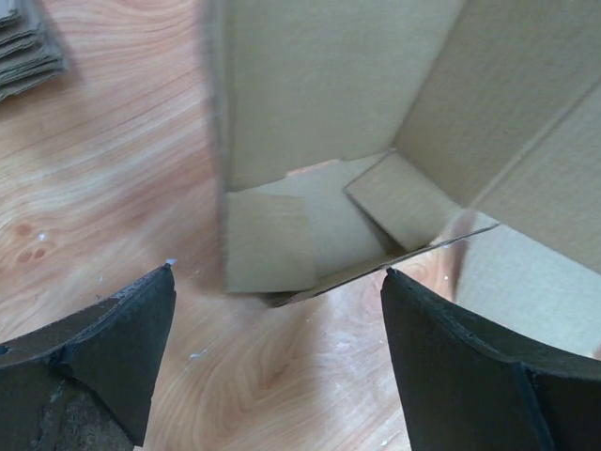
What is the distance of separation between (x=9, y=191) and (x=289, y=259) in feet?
0.39

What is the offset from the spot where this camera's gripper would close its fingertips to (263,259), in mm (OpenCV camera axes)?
(-8, -4, 26)

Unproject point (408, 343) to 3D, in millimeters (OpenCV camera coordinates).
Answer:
(31, 34, 119)

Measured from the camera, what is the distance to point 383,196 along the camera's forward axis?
19.5 centimetres

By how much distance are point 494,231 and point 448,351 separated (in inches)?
5.24

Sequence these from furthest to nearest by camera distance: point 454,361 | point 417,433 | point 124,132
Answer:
point 124,132 → point 417,433 → point 454,361

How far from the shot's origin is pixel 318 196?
18.9 centimetres

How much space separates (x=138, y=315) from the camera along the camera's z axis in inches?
4.22

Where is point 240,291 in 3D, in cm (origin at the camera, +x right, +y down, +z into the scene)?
(-2.5, 2.8, 17.1)

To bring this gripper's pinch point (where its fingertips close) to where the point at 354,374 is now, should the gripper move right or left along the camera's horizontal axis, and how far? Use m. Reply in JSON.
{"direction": "right", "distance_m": 0.032}

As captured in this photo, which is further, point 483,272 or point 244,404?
point 483,272

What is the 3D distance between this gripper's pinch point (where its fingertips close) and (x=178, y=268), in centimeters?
4.7

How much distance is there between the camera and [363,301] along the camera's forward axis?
0.618 ft

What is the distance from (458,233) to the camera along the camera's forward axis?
0.20 m

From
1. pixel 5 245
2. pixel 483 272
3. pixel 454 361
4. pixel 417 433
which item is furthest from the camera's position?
pixel 483 272

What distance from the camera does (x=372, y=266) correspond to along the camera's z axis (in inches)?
7.39

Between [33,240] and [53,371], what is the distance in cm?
11.1

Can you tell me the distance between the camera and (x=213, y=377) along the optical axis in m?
0.16

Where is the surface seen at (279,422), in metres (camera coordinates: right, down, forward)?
(-0.009, 0.081, 0.166)

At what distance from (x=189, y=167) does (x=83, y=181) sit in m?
0.04

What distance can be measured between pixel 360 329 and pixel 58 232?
0.442 feet

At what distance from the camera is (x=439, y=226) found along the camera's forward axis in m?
0.20

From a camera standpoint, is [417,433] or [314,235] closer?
[417,433]

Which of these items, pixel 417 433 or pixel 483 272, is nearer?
pixel 417 433

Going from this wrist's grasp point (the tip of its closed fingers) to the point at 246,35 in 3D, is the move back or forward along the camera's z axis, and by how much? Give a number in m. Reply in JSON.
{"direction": "back", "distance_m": 0.032}

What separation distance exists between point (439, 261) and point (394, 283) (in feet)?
0.26

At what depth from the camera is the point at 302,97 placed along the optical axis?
146mm
